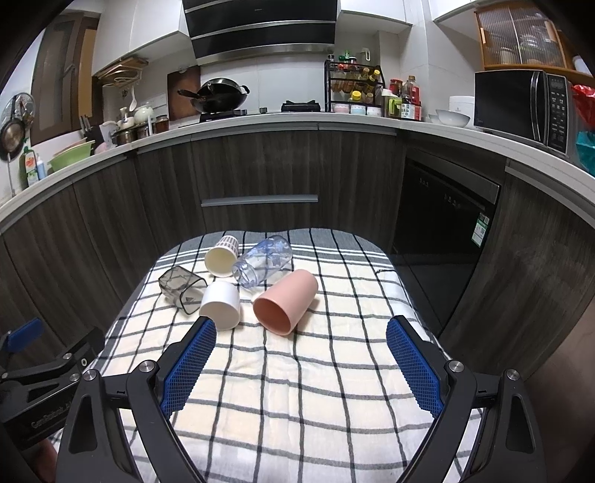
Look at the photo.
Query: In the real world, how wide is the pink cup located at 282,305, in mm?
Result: Probably around 66 millimeters.
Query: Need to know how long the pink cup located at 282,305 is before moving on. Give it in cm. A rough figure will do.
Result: About 12 centimeters, I think.
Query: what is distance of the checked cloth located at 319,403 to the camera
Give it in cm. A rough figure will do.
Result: Around 25 centimeters.
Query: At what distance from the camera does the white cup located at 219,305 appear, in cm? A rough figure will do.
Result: 33 centimeters.
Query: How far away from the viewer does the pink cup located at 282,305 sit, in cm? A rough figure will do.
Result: About 32 centimeters from the camera.
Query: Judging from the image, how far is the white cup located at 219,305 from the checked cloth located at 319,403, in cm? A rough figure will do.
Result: Looks like 20 centimeters.
